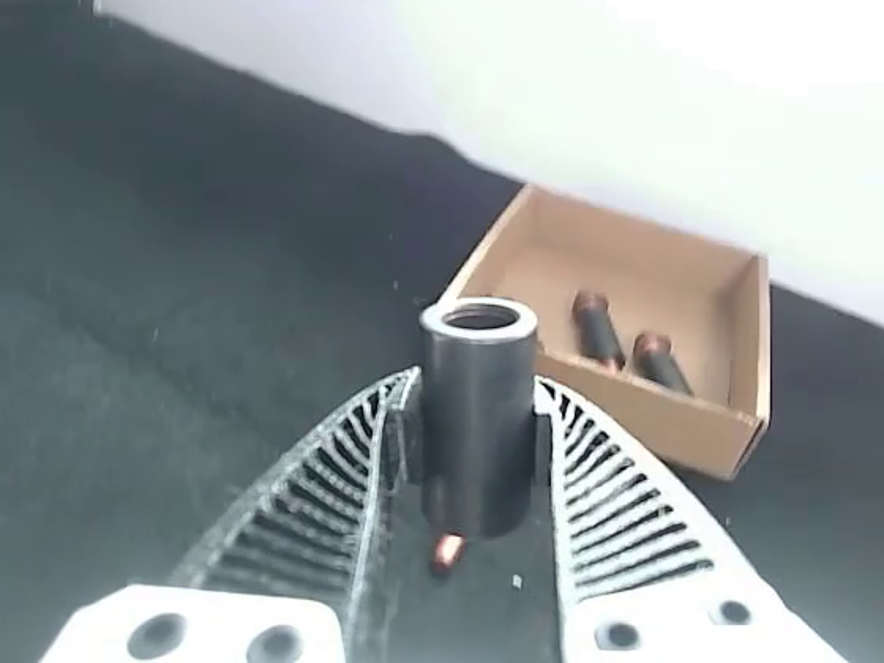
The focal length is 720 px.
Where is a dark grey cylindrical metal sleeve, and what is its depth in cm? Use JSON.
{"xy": [479, 434], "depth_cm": 12.2}
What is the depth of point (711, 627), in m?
0.07
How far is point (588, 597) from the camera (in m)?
0.08
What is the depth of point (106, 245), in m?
0.42
